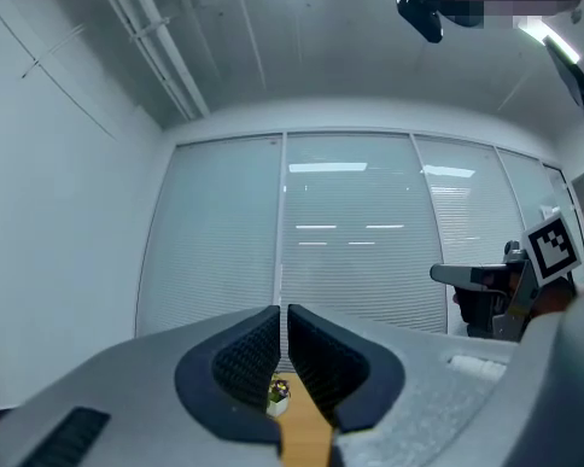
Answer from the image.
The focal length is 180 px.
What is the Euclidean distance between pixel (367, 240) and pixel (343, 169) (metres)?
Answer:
Looks like 0.56 metres.
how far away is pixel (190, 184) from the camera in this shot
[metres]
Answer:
That's 1.38 metres.
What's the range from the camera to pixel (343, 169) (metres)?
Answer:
About 1.29 metres from the camera.
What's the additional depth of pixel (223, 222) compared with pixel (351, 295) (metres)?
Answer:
The gap is 0.20 metres.
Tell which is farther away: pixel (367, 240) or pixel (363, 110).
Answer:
That's pixel (363, 110).
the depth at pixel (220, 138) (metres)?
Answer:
I'd say 1.47 metres.
